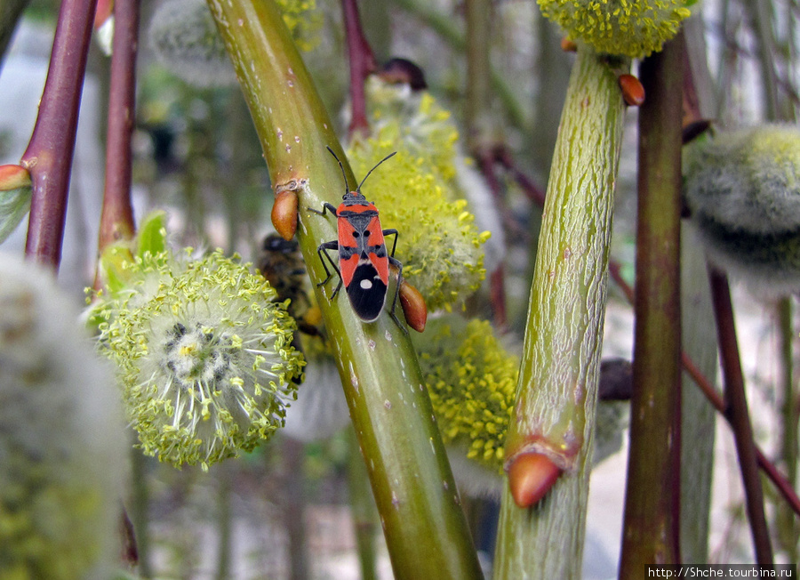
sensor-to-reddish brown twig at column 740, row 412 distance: 10.8 cm.
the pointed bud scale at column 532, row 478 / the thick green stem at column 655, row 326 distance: 2.4 cm.
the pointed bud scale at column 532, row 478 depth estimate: 7.7 cm.
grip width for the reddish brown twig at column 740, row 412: 0.2 cm.
